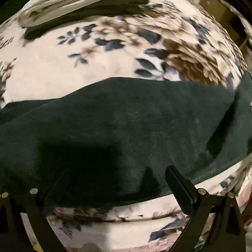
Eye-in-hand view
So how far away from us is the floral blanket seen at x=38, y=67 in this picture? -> 7.5 inches
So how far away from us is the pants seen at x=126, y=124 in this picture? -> 6.5 inches
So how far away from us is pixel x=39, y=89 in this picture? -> 7.4 inches
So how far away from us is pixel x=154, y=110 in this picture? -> 6.8 inches
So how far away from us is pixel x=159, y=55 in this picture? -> 8.1 inches
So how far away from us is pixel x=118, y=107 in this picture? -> 6.6 inches
